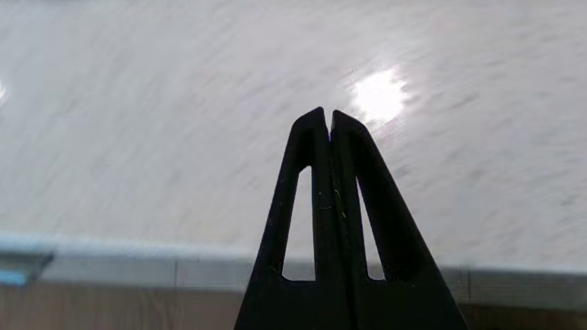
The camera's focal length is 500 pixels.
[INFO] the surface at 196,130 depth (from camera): 237 millimetres.
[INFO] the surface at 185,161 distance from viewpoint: 234 millimetres.
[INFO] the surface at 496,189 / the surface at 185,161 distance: 141 millimetres.
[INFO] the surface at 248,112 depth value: 236 millimetres.
